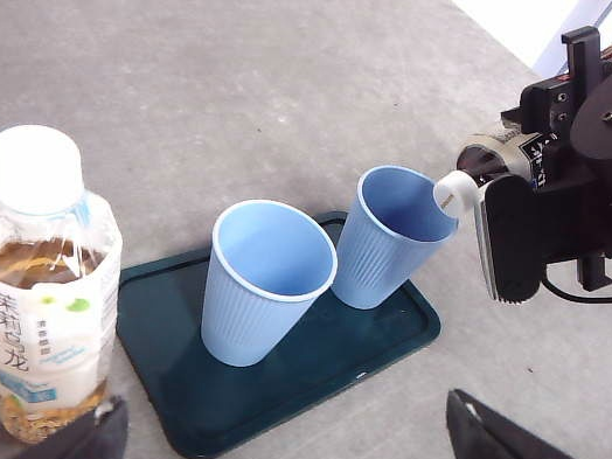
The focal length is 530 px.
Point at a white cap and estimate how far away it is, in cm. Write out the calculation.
Location: (35, 158)
Endpoints: (36, 125), (36, 214)
Size in the image = 214 − 125 = 89 px
Real size ≈ 3.4 cm
Depth = focal length × real size ÷ size in the image = 530 × 3.4 ÷ 89 = 20.2 cm
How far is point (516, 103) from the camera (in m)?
0.821
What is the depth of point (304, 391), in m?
0.410
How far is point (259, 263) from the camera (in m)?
0.396
